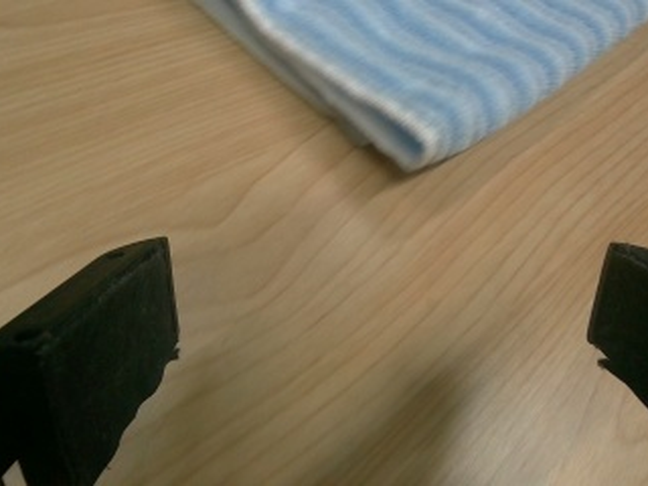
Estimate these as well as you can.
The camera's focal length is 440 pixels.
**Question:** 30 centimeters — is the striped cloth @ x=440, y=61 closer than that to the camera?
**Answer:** Yep.

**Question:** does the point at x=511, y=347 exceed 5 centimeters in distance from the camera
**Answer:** Yep.

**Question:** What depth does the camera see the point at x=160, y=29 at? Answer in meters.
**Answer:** 0.168 meters.

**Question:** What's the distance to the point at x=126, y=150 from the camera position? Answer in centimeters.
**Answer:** 14.0 centimeters.

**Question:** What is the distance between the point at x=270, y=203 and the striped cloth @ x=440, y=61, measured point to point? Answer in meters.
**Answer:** 0.077 meters.

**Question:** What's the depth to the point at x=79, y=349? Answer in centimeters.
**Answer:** 6.2 centimeters.

